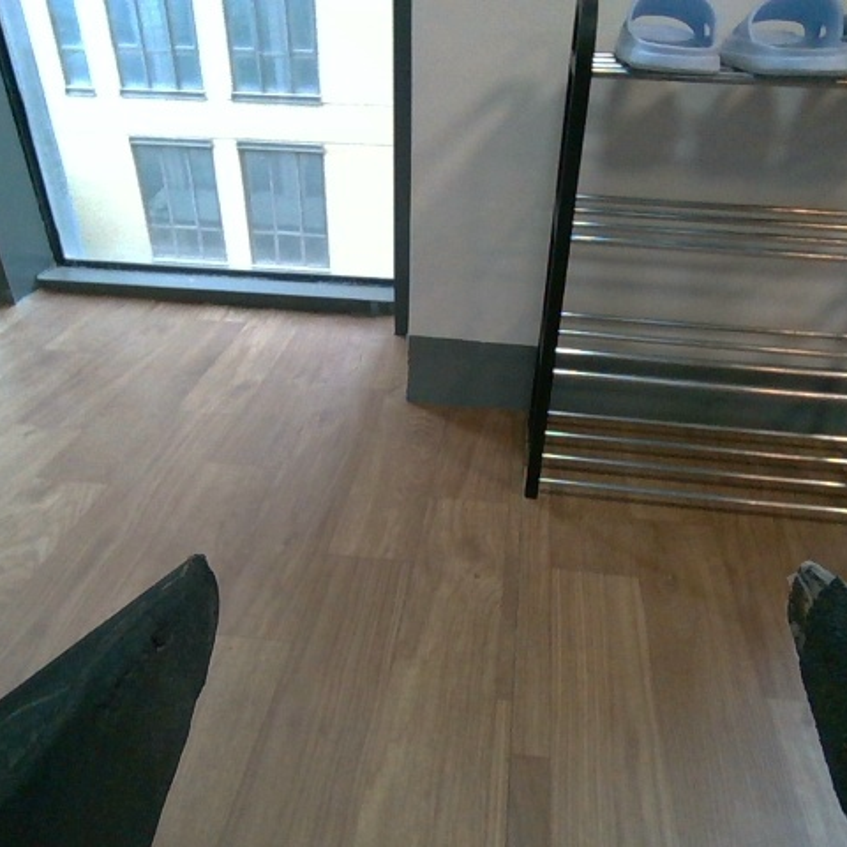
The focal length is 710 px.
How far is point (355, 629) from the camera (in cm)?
76.1
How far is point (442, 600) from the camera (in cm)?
79.5
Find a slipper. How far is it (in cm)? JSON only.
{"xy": [809, 48], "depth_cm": 67.1}
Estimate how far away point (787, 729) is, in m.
0.659
